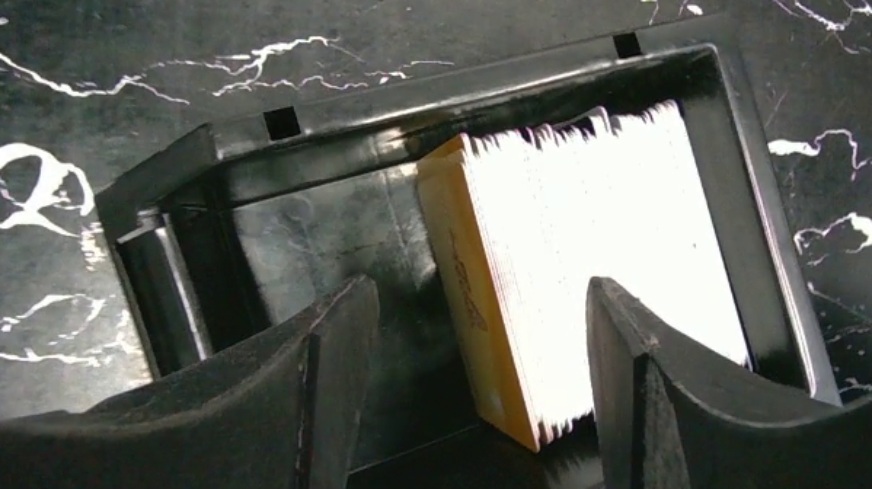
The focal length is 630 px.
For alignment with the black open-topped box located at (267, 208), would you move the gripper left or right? left
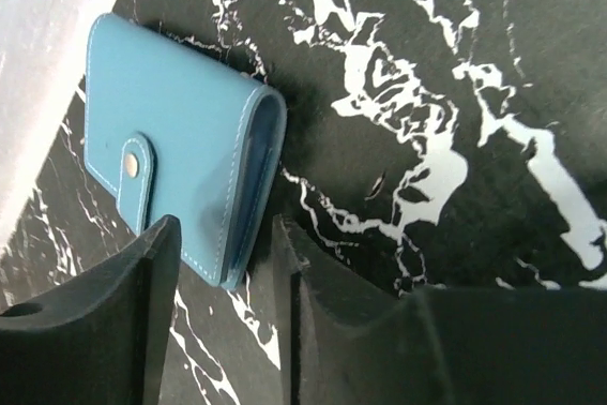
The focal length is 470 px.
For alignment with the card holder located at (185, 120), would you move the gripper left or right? left
